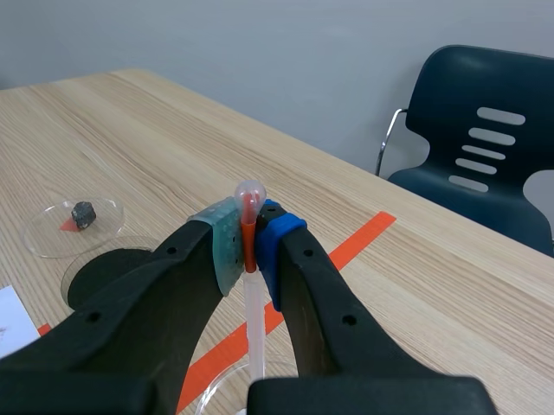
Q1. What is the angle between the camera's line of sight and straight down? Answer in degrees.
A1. 53°

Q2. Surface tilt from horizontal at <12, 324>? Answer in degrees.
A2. 1°

